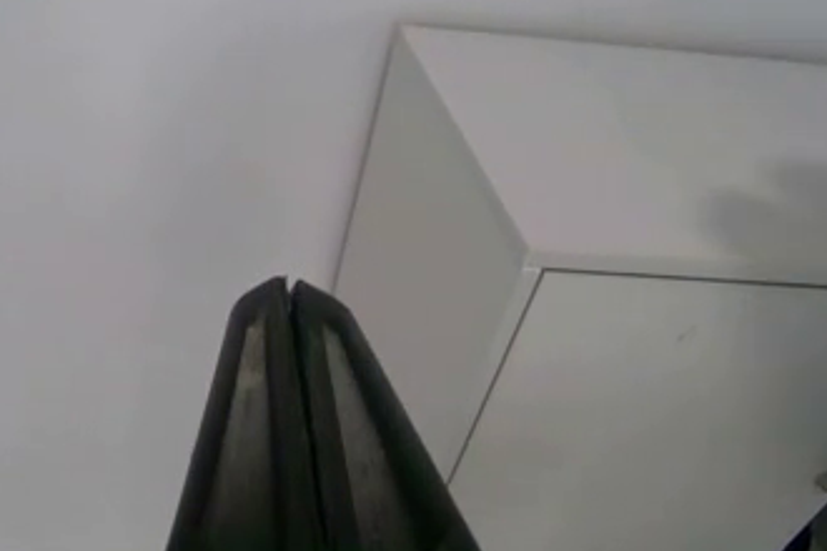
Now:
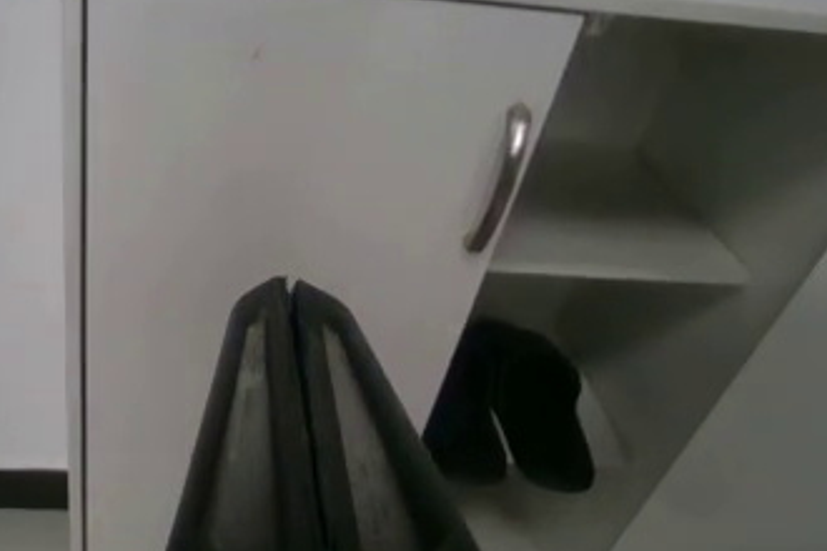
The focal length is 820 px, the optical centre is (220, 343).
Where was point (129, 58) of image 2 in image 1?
[561, 350]
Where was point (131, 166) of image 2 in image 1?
[527, 434]
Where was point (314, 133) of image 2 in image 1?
[710, 399]
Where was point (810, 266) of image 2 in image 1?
out of view
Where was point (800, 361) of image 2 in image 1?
out of view
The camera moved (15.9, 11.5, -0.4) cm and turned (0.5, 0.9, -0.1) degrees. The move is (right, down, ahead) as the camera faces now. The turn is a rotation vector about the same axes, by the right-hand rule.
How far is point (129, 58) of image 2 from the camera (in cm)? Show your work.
Match in image 1: (561, 350)
Lens distortion: small
Corrected for the turn = (561, 350) rotated by (-0.5, -0.9, 0.1) degrees = (546, 358)
Disparity in x = 546 − 129 = 417 px
Pixels from centre = 546 − 220 = 326 px
Depth = (focal length × move right − pixels from centre × move ahead) ÷ disparity = (820 × 15.9 − 326 × (-0.4)) ÷ 417 = (13038 − (-130.4)) ÷ 417 = 13168.4 ÷ 417 = 31.6 cm
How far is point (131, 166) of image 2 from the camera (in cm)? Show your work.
Match in image 1: (527, 434)
Lens distortion: small
Corrected for the turn = (527, 434) rotated by (-0.5, -0.9, 0.1) degrees = (513, 441)
Disparity in x = 513 − 131 = 382 px
Pixels from centre = 513 − 220 = 293 px
Depth = (focal length × move right − pixels from centre × move ahead) ÷ disparity = (820 × 15.9 − 293 × (-0.4)) ÷ 382 = (13038 − (-117.2)) ÷ 382 = 13155.2 ÷ 382 = 34.4 cm
